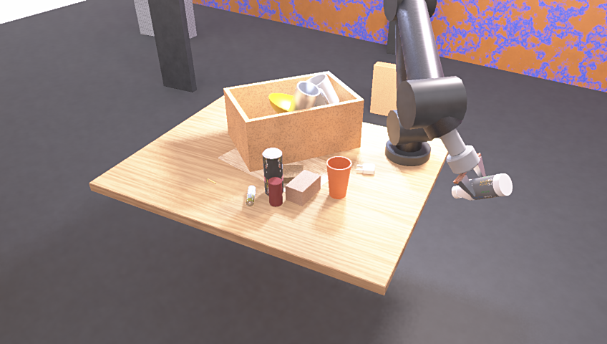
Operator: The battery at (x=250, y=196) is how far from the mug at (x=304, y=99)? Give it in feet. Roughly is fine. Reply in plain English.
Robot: Around 1 foot.
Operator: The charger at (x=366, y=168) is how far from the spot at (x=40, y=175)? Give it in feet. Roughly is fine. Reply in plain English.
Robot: Around 6 feet.
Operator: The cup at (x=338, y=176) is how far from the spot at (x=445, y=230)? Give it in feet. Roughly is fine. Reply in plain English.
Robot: Around 3 feet.
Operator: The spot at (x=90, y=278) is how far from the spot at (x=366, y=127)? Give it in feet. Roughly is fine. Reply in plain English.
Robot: Around 4 feet.
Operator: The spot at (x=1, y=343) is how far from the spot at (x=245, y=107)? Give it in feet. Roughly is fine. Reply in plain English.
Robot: Around 4 feet.
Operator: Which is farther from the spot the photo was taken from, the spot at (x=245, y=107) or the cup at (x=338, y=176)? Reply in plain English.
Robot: I'd go with the spot at (x=245, y=107).
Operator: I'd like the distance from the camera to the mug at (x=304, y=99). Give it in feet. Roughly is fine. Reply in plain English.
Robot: Looks like 5 feet.
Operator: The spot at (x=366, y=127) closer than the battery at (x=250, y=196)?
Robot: Nope
